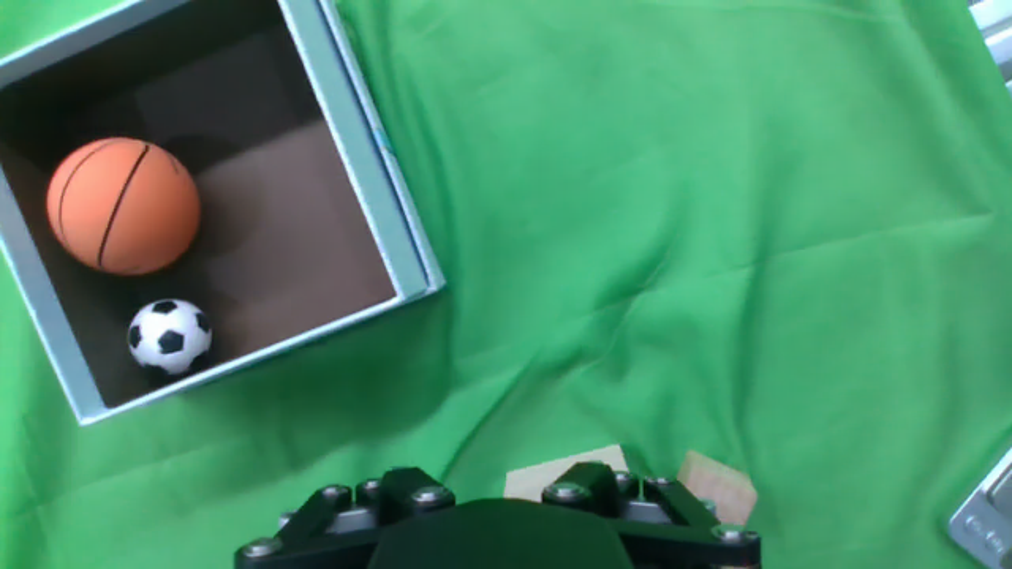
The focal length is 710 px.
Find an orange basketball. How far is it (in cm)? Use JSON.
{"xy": [124, 203], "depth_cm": 29.7}
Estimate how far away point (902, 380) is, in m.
0.35
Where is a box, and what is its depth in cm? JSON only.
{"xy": [215, 78], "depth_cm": 34.7}
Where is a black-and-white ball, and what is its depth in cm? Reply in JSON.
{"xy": [169, 326], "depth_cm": 32.4}
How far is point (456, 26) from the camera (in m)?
0.35
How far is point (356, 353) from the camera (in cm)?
35.6
